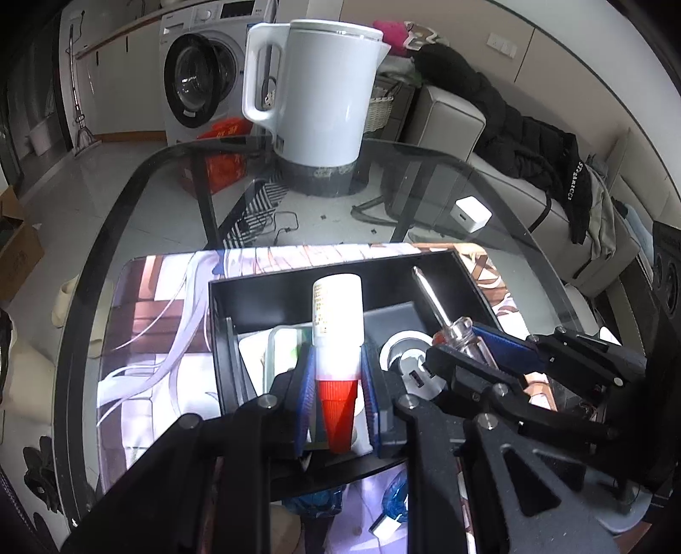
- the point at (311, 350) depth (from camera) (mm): 117
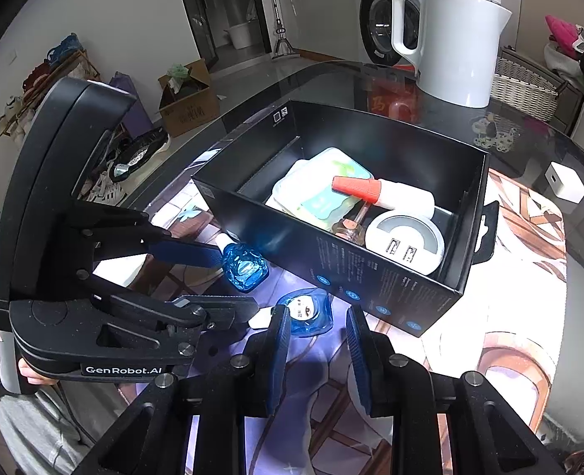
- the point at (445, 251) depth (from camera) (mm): 153
